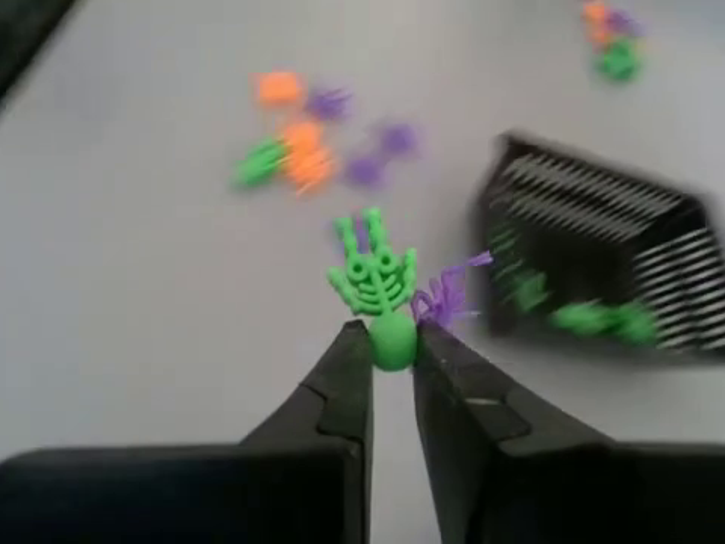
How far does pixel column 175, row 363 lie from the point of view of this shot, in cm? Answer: It's 20.4 centimetres away.
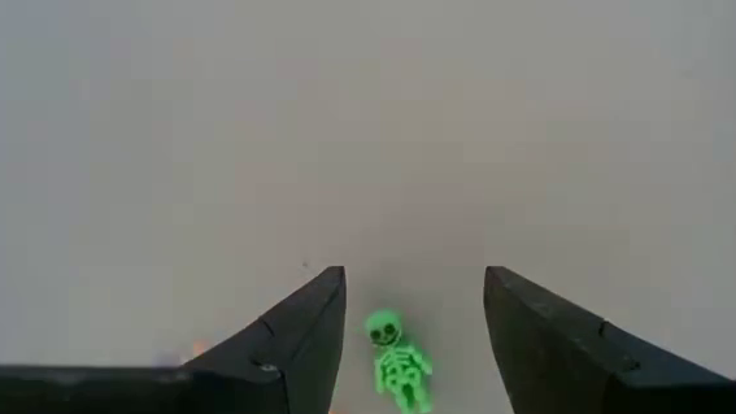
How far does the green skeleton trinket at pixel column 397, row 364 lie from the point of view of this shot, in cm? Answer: It's 13.4 centimetres away.
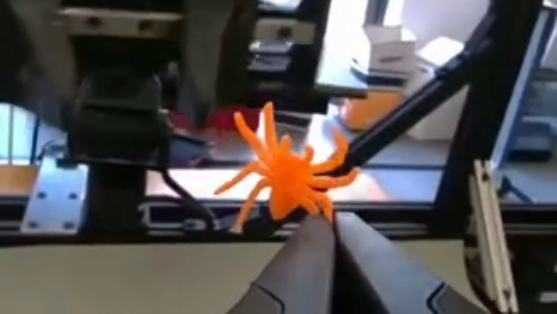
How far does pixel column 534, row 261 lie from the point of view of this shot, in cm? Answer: It's 65.8 centimetres away.
